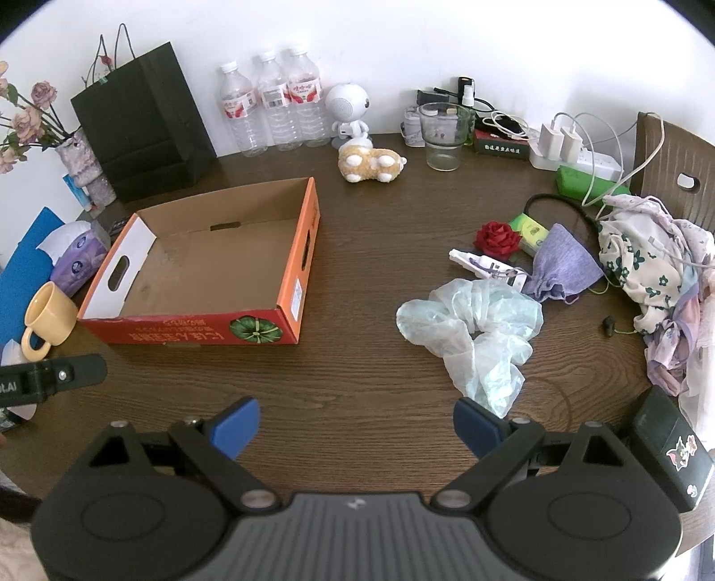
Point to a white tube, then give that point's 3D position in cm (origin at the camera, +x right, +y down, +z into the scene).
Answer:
(481, 265), at (14.6, -6.9, 37.3)

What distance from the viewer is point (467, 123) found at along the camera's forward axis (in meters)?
0.450

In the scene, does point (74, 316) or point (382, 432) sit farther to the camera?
point (74, 316)

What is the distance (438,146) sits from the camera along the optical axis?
19.26 inches

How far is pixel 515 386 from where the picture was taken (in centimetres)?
28.6

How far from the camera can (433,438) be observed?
0.300 metres

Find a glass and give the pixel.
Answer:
[443,134]

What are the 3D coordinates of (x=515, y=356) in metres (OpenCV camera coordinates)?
(0.151, 0.032, 0.293)

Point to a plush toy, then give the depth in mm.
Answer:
[371,163], 494 mm

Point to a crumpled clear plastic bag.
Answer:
(474, 322)

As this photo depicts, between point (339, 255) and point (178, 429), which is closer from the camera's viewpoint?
point (178, 429)

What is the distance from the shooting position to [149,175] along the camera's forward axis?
0.589 meters

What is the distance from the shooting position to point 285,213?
485 millimetres

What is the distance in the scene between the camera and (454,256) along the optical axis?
0.388m

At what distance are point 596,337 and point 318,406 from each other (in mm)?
337

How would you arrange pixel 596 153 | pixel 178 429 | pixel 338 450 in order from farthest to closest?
pixel 596 153, pixel 338 450, pixel 178 429

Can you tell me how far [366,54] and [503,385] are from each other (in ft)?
2.041

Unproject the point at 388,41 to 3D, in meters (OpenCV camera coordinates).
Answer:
(0.057, -0.532, 0.461)

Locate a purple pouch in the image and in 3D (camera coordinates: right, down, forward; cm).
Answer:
(565, 266), at (25.3, -6.9, 34.5)

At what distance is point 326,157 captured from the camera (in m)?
0.601

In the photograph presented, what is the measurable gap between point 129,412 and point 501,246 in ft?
1.726

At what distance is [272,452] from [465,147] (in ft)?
2.060

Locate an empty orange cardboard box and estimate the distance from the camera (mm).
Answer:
[293,277], 346 mm
